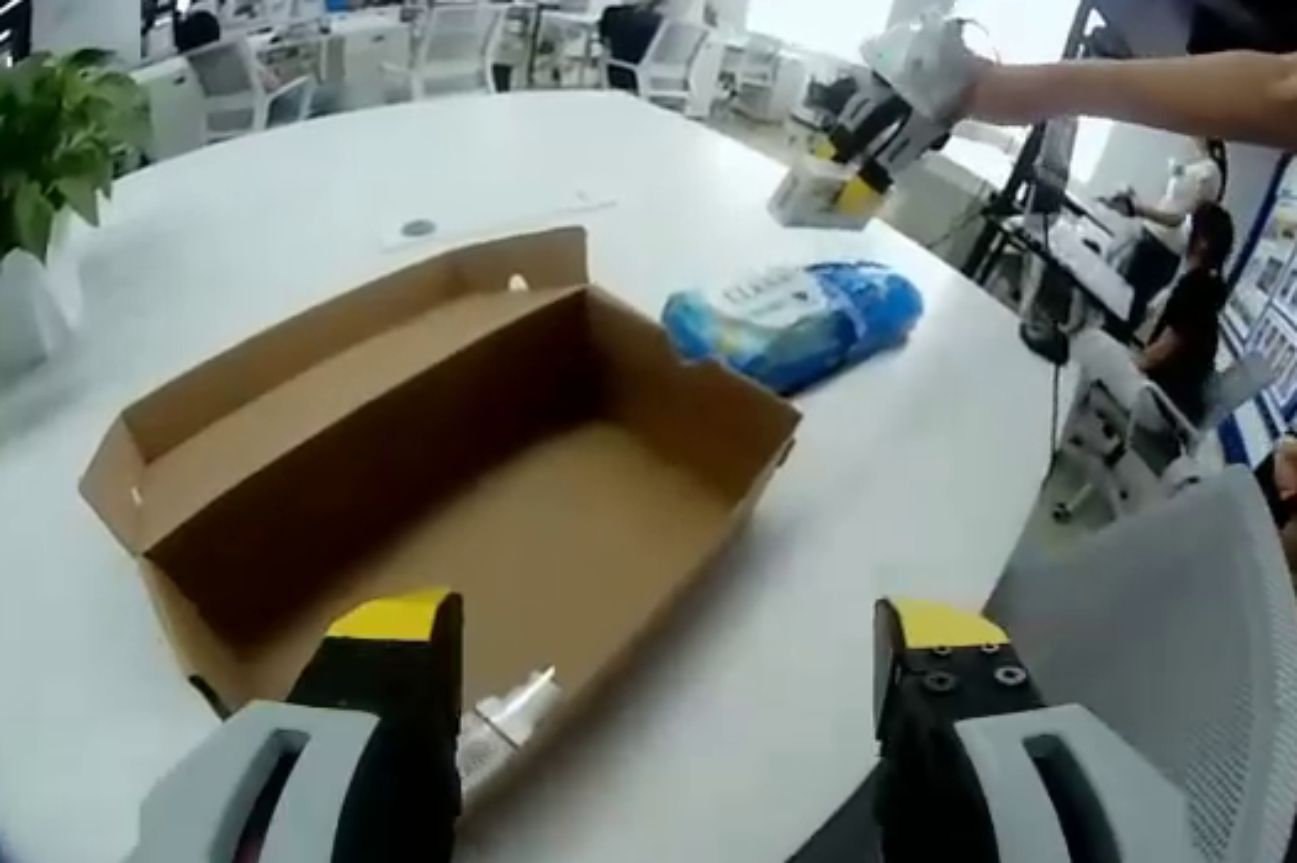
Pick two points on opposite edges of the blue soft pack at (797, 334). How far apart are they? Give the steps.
Physical size ≈ 9.7 cm
Endpoints: (781, 269), (810, 384)
Size in the image = sqrt((810 - 781)^2 + (384 - 269)^2) = 119 px
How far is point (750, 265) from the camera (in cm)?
56.8
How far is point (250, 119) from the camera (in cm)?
155.8
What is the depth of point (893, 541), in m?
0.323
